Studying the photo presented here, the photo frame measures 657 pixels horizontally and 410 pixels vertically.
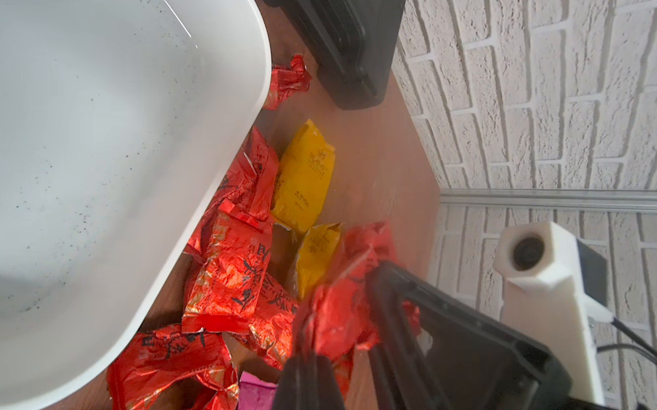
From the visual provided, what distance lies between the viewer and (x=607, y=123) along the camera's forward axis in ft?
2.00

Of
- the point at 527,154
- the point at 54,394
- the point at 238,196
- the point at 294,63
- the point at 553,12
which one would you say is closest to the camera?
the point at 54,394

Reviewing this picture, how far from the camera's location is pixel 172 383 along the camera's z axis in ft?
0.75

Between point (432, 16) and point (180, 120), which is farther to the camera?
point (432, 16)

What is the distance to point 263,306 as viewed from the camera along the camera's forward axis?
28.6 cm

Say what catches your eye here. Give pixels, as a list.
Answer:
- crumpled red tea bag (337, 319)

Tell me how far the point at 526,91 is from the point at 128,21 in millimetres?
628

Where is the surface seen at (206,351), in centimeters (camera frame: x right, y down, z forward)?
(-9.3, 10.2, 25.2)

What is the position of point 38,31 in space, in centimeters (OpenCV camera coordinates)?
(-16.0, -9.0, 16.5)

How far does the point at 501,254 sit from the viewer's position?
0.23 m

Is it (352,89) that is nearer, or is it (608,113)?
(352,89)

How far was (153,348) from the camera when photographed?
8.94 inches

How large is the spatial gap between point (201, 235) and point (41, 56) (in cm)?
14.6

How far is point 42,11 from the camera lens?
16.6 cm

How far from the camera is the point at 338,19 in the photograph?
33.9 centimetres

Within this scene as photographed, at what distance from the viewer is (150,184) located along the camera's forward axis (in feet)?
0.74

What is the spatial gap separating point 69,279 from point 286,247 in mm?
192

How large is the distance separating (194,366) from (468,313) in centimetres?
19.1
